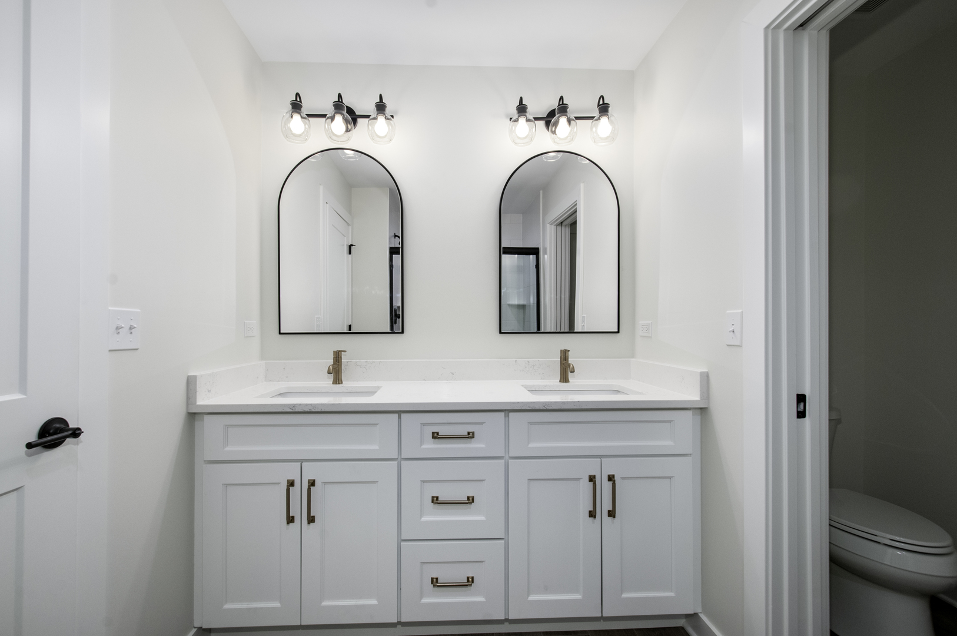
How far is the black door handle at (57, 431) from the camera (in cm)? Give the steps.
Endpoints: (28, 449), (75, 427)
Physical span: about 11.3 cm
Apparent span = sqrt((75 - 28)^2 + (449 - 427)^2) = 52 px
Focal length: about 400 px
Distance = focal length * physical span / apparent span = 400 * 11.3 / 52 = 86.9 cm
